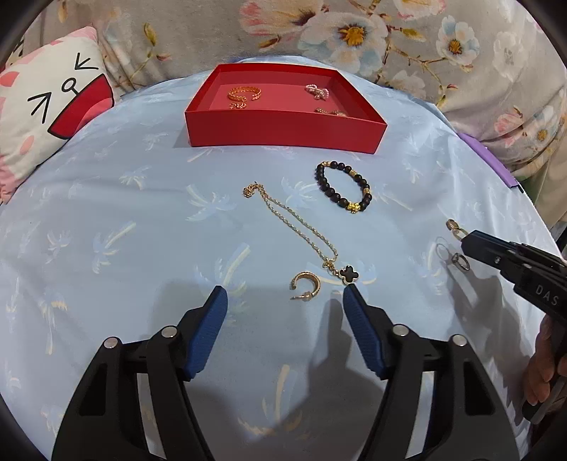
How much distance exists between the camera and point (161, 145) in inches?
9.24

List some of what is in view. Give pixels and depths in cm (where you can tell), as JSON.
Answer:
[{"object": "red tray", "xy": [284, 132], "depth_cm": 23.3}, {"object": "black clover pendant", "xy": [349, 274], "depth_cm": 14.2}, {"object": "gold hoop earring", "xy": [306, 274]}, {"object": "cat-face pillow", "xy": [53, 117]}, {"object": "black bead bracelet", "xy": [330, 192]}]

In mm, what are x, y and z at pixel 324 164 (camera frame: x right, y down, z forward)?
(43, -71, 224)

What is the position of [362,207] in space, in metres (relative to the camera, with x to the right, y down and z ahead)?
(0.071, -0.020, 0.186)

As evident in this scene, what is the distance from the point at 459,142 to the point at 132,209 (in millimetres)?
701

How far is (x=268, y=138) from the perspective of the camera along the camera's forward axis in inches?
9.41

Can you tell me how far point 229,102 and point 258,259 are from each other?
0.299 m

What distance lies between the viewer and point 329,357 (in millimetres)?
106

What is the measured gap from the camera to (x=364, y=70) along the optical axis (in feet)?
1.409

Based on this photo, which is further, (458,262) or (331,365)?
(458,262)

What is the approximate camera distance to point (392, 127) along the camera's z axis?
1.109 ft

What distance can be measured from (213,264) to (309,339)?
0.077 m

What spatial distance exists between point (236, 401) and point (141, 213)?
160 millimetres

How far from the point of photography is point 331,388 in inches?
3.71

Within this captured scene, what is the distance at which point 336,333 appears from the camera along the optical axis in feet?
0.380

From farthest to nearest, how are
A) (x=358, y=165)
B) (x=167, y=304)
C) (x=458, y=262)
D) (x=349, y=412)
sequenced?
(x=358, y=165) → (x=458, y=262) → (x=167, y=304) → (x=349, y=412)

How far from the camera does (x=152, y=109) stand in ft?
1.013

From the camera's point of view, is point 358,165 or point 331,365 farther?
point 358,165
